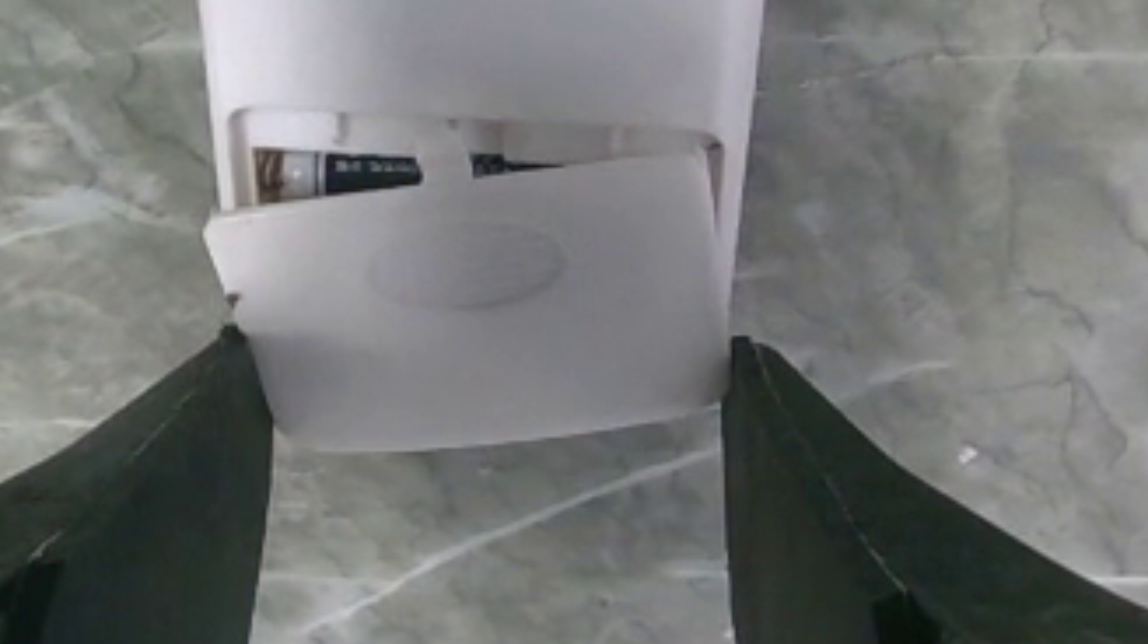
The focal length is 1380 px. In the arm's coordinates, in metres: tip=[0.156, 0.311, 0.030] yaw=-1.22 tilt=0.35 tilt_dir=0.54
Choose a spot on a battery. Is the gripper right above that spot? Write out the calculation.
Battery: pixel (281, 173)
Spot straight below the gripper: (493, 364)
Gap right in the picture ≈ -0.021 m
Gap up in the picture ≈ 0.021 m
Picture right, in the arm's axes = (cos(yaw), sin(yaw)) = (cos(-1.22), sin(-1.22)) = (0.344, -0.939)
Picture up, in the arm's axes = (-sin(yaw), cos(yaw)) = (0.939, 0.344)
Move = gap right · picture right + gap up · picture up = -0.021 · (0.344, -0.939) + 0.021 · (0.939, 0.344) = (0.012, 0.027) m
Goal = tip + move = (0.156, 0.311) + (0.012, 0.027) = (0.168, 0.338) m
Distance to move = √(0.012² + 0.027²) = 0.030 m
Lined up (within 0.02 m)? 0.030 ≥ 0.02, so no
